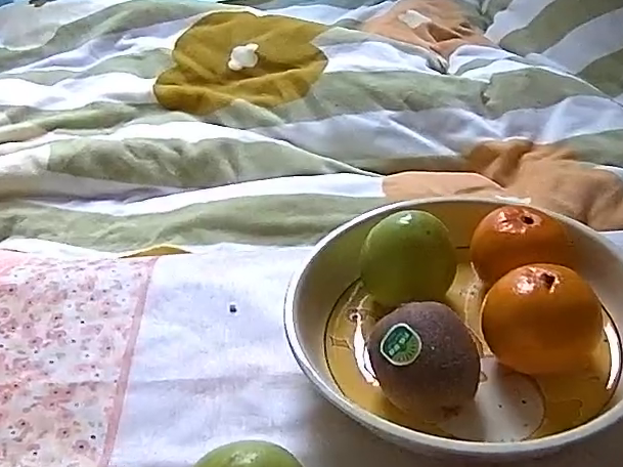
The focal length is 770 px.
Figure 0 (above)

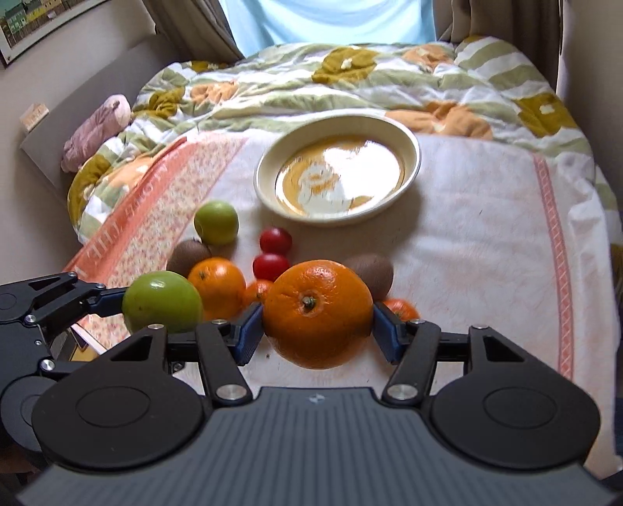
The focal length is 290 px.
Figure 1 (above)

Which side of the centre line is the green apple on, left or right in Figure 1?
left

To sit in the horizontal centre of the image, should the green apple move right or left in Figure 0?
left

